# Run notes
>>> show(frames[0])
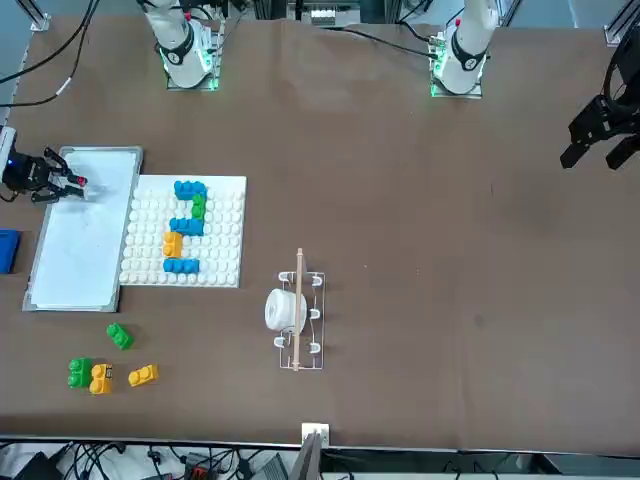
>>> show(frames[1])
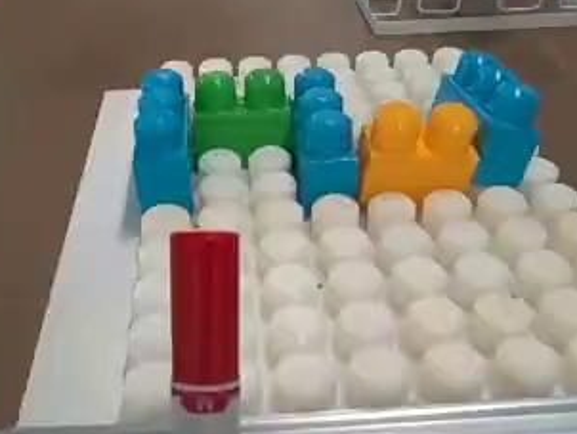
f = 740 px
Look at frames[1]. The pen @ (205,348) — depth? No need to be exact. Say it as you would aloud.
Thirteen centimetres
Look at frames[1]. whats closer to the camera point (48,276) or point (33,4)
Point (48,276)
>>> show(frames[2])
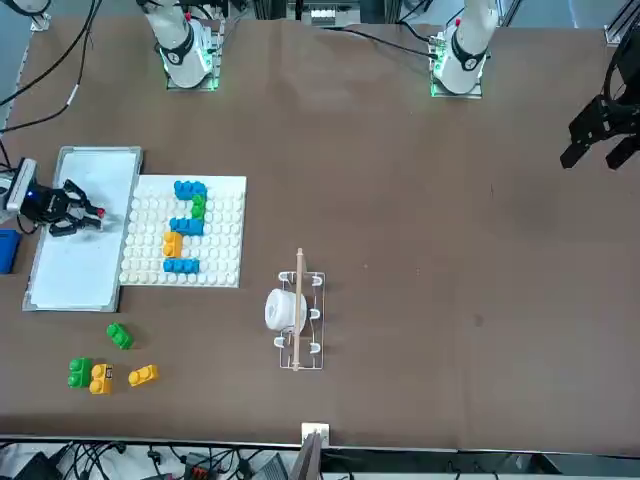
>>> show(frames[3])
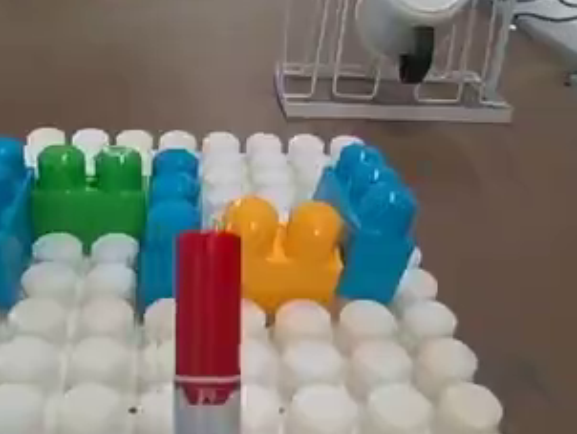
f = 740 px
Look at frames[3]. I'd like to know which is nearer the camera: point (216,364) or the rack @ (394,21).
Point (216,364)
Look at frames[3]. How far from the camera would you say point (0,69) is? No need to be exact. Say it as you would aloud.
Seventy-six centimetres
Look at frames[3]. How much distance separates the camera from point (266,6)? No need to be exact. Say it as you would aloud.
One hundred thirteen centimetres
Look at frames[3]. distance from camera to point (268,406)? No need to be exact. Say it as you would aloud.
Thirty centimetres
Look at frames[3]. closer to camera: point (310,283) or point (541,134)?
Point (310,283)
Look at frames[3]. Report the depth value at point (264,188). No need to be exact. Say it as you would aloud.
Forty-nine centimetres
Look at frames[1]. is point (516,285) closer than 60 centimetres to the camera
Yes
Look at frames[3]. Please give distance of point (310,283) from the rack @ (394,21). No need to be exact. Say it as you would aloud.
Thirty-eight centimetres
